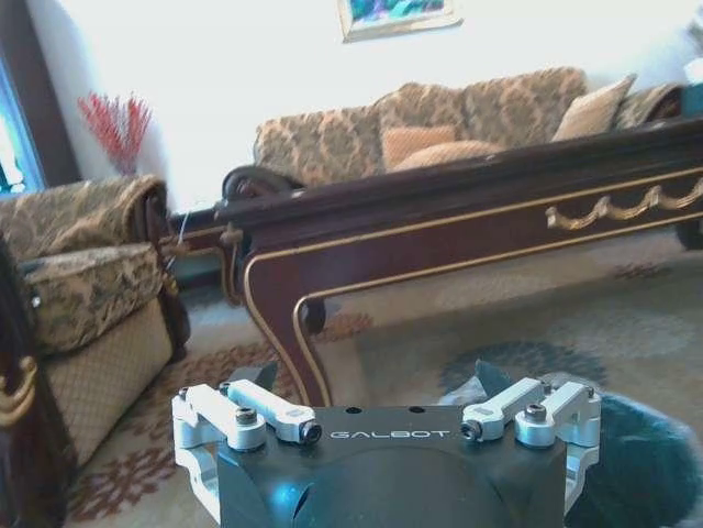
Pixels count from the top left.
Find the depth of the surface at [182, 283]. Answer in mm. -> 2767 mm
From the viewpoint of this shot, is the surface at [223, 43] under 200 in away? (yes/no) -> yes
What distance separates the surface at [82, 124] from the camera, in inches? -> 107.7 in
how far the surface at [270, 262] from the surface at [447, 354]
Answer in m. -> 0.627 m
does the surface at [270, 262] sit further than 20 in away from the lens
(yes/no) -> yes
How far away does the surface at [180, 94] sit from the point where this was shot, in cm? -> 275.7 cm
